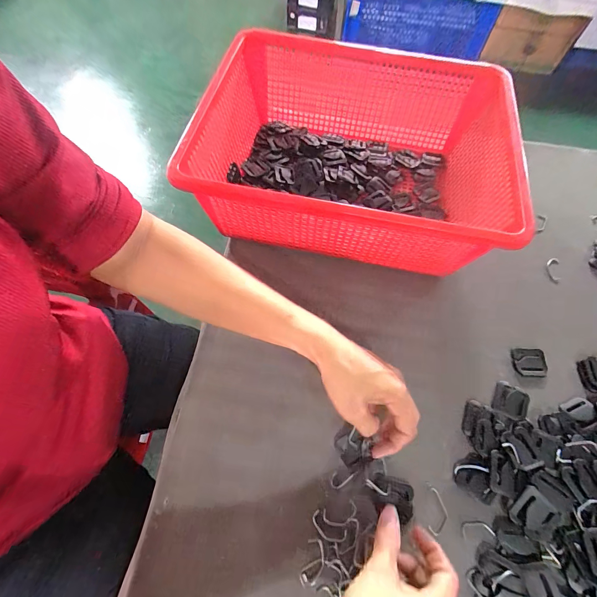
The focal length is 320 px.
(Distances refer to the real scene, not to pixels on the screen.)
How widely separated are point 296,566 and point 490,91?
2.033ft

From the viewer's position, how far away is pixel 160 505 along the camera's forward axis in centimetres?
30.8

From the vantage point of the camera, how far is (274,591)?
0.288 metres

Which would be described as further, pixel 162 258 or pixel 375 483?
pixel 375 483

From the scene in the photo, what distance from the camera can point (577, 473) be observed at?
321mm

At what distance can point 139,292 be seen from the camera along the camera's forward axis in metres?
0.301

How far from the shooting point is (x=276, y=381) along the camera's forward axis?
0.359 meters

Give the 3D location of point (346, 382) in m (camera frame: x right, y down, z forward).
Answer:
(0.041, 0.071, 0.273)

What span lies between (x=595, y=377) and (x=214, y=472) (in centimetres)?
44.6

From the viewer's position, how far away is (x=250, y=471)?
1.076 ft

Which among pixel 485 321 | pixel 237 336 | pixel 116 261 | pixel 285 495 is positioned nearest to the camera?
pixel 116 261

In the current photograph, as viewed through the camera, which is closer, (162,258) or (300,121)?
(162,258)

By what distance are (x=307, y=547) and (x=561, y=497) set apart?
251 mm

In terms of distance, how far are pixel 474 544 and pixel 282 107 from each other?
0.624 meters

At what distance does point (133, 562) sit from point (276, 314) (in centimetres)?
25.9

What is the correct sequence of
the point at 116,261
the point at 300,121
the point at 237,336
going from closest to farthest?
1. the point at 116,261
2. the point at 237,336
3. the point at 300,121

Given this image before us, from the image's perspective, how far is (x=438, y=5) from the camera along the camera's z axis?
82.07 inches

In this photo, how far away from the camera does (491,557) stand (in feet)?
0.976

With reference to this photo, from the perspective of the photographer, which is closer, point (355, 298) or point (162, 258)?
point (162, 258)

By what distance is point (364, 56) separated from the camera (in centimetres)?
44.9

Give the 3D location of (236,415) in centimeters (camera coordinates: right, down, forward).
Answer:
(-6.7, 12.6, 34.8)

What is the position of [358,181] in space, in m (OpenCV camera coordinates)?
(0.089, -0.176, 0.482)

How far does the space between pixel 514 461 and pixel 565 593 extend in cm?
10.6
